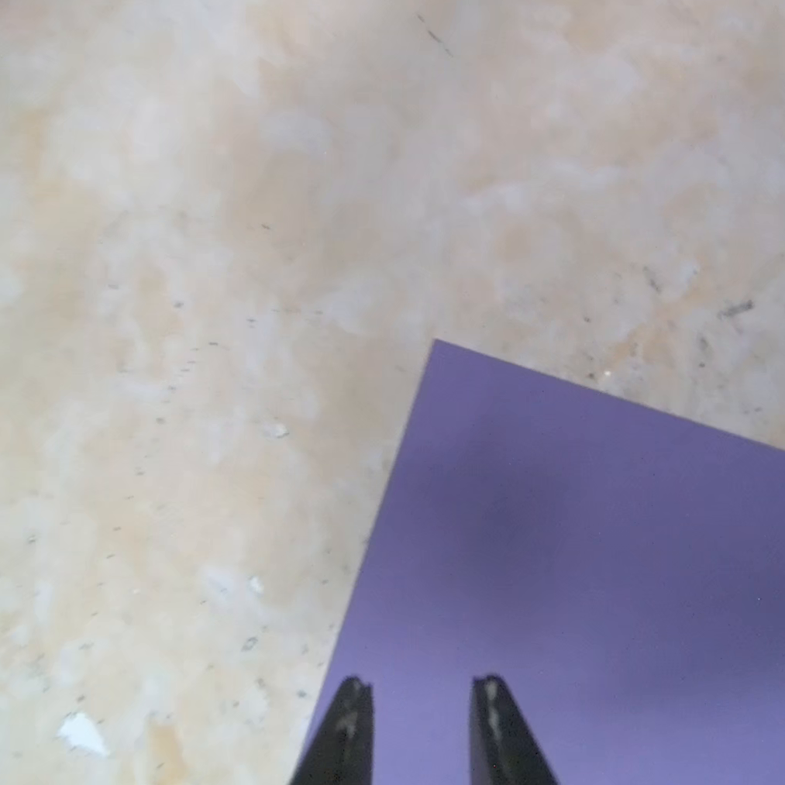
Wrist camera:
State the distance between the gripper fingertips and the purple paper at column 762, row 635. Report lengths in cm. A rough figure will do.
Approximately 9 cm
